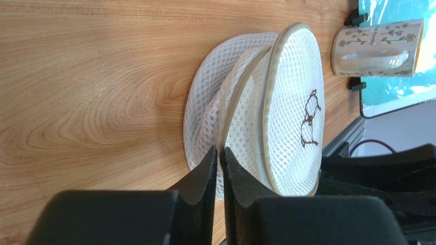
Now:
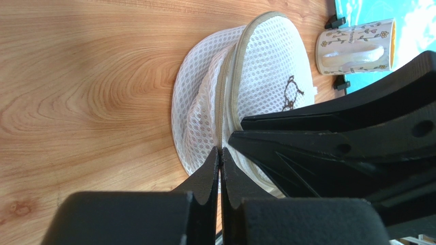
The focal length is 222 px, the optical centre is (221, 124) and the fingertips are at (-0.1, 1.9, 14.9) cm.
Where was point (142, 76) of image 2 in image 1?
[143, 95]
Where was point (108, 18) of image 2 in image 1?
[105, 34]
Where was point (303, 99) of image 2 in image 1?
[319, 115]
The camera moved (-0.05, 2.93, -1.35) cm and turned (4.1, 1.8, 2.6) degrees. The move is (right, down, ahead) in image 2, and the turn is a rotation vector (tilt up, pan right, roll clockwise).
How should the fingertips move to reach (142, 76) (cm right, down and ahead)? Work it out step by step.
Match in image 1: (143, 95)
Lens distortion: small
Without the rotation = (143, 95) rotated by (-4.1, -1.8, -2.6) degrees = (135, 115)
Parallax in y = 115 − 76 = 39 px
Pixels from centre = 115 − 124 = -9 px
Depth = (focal length × move down − pixels from centre × move ahead) / parallax = (222 × 2.93 − (-9) × (-1.35)) / 39 = (650.46 − 12.15) / 39 = 638.31 / 39 = 16.4 cm
Right of the camera = (x − centre x) × depth / focal length = (142 − 221) × 16.4 / 222 = -5.8 cm
Down from the camera = (y − centre y) × depth / focal length = (76 − 124) × 16.4 / 222 = -3.5 cm
Offset = (right, down, depth) − fingertips = (-5.8, -3.5, 16.4) − (-0.1, 1.9, 14.9) = (-5.7, -5.4, 1.5) cm
Between the fingers? no
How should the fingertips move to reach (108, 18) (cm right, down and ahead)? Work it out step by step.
Match in image 1: (105, 34)
Lens distortion: small
Without the rotation = (105, 34) rotated by (-4.1, -1.8, -2.6) degrees = (95, 56)
Parallax in y = 56 − 18 = 38 px
Pixels from centre = 56 − 124 = -68 px
Depth = (focal length × move down − pixels from centre × move ahead) / parallax = (222 × 2.93 − (-68) × (-1.35)) / 38 = (650.46 − 91.8) / 38 = 558.66 / 38 = 14.7 cm
Right of the camera = (x − centre x) × depth / focal length = (108 − 221) × 14.7 / 222 = -7.5 cm
Down from the camera = (y − centre y) × depth / focal length = (18 − 124) × 14.7 / 222 = -7.0 cm
Offset = (right, down, depth) − fingertips = (-7.5, -7.0, 14.7) − (-0.1, 1.9, 14.9) = (-7.4, -8.9, -0.2) cm
Between the fingers? no
